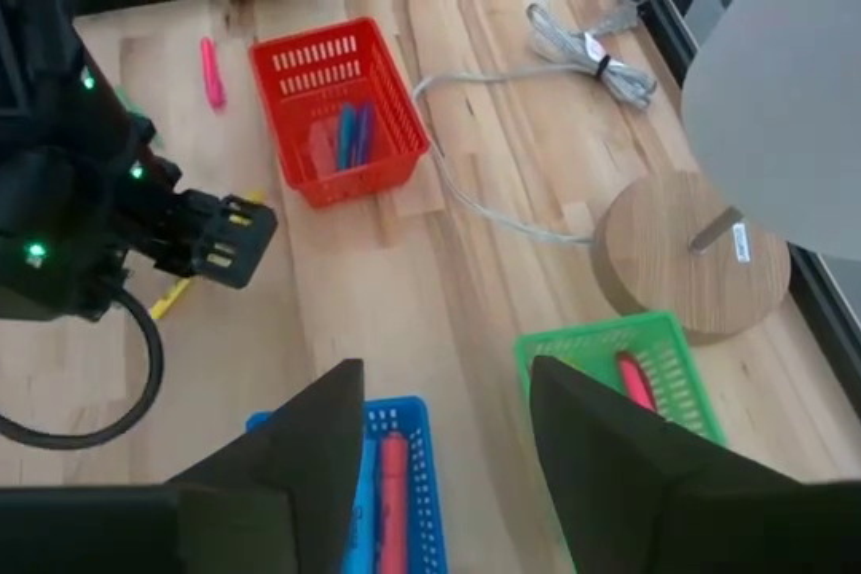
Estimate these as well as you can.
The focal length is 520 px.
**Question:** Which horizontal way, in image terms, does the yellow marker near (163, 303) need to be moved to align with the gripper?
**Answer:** right

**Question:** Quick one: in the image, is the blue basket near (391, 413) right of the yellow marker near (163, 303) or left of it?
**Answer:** right

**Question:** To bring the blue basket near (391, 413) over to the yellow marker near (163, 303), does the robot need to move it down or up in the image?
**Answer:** up

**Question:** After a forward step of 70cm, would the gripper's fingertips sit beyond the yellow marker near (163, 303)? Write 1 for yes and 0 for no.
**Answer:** 1

